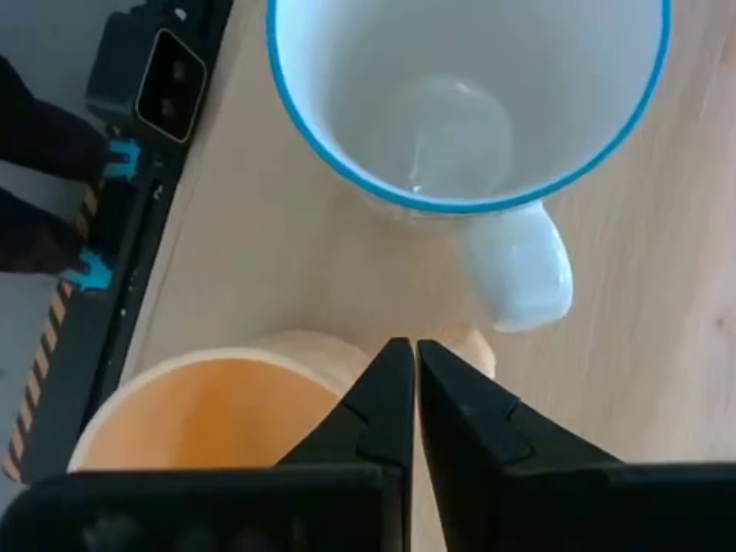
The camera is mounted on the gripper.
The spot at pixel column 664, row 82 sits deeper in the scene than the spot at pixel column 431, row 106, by 35 mm.
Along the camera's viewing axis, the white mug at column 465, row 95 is 212 mm out.
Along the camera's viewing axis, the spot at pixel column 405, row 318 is 210 mm out.
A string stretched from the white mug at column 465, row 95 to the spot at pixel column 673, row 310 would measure 147 mm.
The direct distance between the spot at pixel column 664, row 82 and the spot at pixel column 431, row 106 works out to 130 mm.
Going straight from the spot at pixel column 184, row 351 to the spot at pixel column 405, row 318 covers 96 mm.
